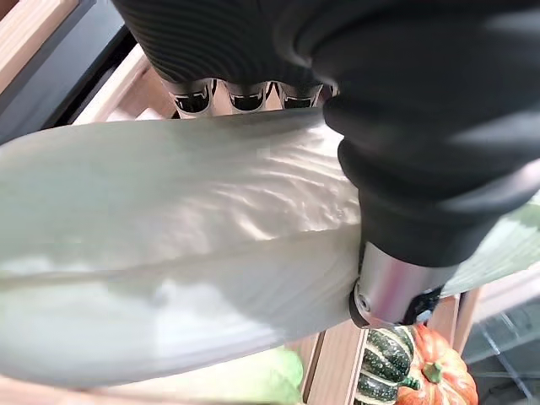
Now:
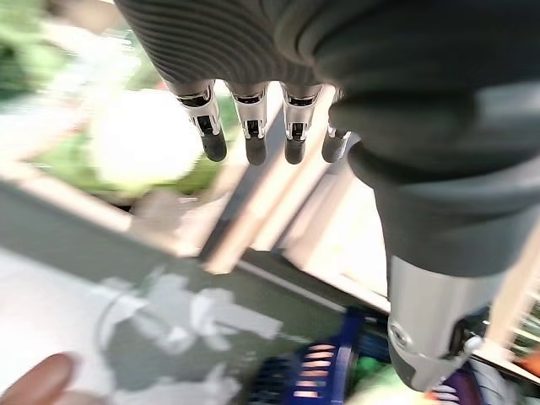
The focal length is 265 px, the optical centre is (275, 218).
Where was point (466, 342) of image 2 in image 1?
on the gripper
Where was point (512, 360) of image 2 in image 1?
out of view
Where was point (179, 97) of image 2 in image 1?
on the gripper
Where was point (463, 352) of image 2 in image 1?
on the gripper
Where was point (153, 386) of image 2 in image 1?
out of view
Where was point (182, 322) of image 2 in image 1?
out of view
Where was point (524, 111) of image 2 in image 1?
moved
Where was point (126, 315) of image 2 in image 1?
out of view
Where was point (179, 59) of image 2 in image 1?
on the gripper
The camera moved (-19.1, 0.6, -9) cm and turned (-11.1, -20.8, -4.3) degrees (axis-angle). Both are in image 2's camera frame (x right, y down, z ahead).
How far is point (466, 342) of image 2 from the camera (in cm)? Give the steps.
Match in image 1: it moves with the camera, so can't triangulate
Depth by eye ≈ 7.4 cm
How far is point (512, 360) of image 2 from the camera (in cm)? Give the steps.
Match in image 1: out of view, so can't triangulate
Depth by eye ≈ 50.3 cm
